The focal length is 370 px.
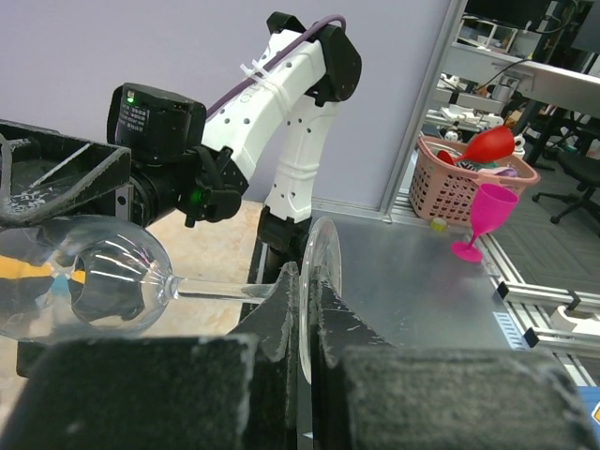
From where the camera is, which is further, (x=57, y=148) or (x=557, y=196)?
(x=557, y=196)

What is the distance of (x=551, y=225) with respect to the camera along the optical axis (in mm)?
2878

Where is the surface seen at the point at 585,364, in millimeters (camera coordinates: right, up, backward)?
(503, -248, -649)

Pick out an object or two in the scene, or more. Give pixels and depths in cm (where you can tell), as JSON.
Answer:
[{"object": "metal bench", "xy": [413, 272], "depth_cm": 78.0}, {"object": "pink basket", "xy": [474, 183], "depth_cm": 86.8}, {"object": "clear wine glass", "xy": [103, 291]}, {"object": "pink goblet", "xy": [488, 220], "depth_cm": 79.8}]

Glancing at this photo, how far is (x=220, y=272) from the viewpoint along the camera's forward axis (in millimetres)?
682

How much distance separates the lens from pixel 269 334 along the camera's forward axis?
80 millimetres

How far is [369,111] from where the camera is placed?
83.2 centimetres

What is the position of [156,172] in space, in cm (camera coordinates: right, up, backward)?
(-13.1, 4.7, -32.1)

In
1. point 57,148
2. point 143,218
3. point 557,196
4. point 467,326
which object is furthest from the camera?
point 557,196

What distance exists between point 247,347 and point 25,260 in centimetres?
17.3

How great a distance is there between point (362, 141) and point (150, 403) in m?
0.883

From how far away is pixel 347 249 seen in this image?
80.6 centimetres

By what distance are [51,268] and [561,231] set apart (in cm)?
340.3

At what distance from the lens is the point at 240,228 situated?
80.6 cm

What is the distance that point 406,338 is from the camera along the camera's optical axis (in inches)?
24.50

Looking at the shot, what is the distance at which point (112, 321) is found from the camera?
0.174 metres

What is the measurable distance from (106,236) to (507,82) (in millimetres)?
1002

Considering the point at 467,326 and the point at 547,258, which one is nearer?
the point at 467,326
